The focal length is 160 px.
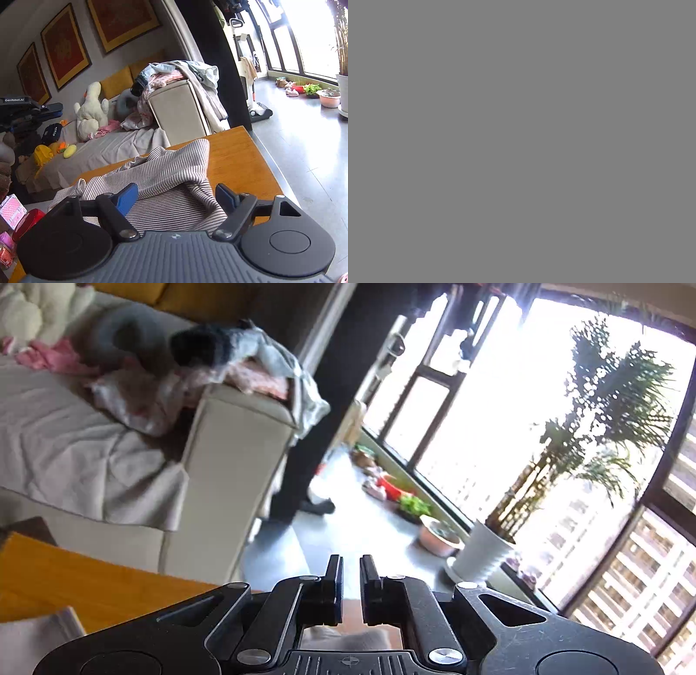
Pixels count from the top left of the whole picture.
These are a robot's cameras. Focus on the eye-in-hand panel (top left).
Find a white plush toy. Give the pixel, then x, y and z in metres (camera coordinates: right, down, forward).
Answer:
[91, 106], at (-0.843, -0.400, 1.424)

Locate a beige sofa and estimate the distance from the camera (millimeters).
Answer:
(178, 105), 821 millimeters

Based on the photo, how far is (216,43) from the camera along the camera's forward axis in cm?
106.2

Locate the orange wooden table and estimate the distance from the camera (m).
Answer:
(235, 157), 0.304 m

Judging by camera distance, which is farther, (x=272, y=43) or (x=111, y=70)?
(x=272, y=43)

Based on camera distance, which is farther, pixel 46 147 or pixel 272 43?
pixel 272 43

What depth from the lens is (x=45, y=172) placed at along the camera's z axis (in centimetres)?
130.7

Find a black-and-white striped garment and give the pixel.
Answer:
(170,174)

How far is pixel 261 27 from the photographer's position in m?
2.45

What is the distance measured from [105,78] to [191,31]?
3.604ft

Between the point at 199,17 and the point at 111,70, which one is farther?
the point at 111,70

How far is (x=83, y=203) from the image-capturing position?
0.265 feet

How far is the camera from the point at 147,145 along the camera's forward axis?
93.3 centimetres

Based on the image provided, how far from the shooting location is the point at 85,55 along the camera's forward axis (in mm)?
1475

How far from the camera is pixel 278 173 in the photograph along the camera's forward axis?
2.810 feet

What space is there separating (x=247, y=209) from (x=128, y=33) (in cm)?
184.1

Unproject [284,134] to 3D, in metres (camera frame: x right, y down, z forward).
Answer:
(0.934, -0.110, 1.168)

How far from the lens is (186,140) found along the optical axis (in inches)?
35.79

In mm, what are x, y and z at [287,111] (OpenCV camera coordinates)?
(1247, -403, 1482)

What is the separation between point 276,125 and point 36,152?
8.846 ft

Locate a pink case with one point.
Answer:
[12,210]

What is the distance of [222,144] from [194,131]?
1.729 feet
